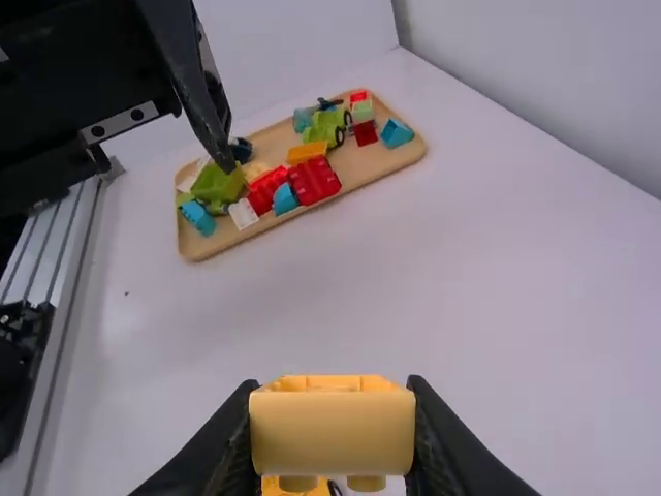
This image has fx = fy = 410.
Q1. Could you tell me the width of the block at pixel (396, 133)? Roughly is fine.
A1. 4 centimeters.

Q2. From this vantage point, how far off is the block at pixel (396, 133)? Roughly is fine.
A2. 58 centimeters.

